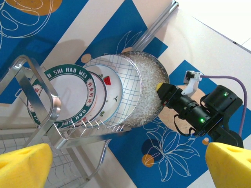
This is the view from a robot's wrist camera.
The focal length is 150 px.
the plates at [117, 90] left-right relation to gripper ... left
the speckled plate at [151, 78] left or right of hand ... right
end effector to the speckled plate at [151, 78] axial (cm) ... 40
the plates at [117, 90] forward separation from the gripper tips along the tool axis (cm) ... 36
